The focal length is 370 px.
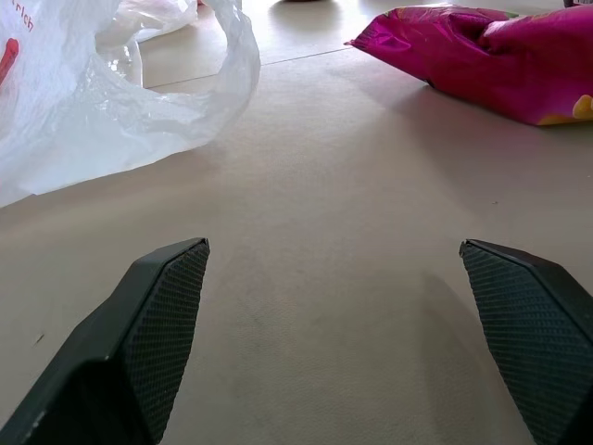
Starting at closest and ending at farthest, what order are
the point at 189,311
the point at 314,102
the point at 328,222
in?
the point at 189,311 → the point at 328,222 → the point at 314,102

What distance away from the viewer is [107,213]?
0.483ft

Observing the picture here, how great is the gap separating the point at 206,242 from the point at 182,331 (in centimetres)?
2.6

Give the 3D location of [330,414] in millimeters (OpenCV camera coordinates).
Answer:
(7, 46, 88)

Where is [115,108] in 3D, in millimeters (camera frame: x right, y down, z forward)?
(-74, -46, 146)

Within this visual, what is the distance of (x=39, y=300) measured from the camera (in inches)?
4.55

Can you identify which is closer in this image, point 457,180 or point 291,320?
point 291,320

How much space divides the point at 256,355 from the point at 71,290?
66 mm

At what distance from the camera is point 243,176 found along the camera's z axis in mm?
164

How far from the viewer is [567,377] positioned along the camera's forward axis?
0.202ft

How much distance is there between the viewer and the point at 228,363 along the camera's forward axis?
0.320 feet

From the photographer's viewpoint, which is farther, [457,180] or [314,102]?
[314,102]

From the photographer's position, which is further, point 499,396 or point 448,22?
point 448,22

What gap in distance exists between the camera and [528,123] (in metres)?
0.183

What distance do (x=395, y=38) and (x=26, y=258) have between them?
0.198 metres

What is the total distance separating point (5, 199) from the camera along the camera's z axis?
135 millimetres

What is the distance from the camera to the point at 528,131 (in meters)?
0.181

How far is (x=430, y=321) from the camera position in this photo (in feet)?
0.342

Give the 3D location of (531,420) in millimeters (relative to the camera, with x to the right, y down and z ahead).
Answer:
(45, 38, 71)

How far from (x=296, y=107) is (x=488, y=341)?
0.551 ft

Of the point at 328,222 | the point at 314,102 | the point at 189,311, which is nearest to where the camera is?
the point at 189,311

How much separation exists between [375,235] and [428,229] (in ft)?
0.062

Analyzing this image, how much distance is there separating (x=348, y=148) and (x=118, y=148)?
0.102m
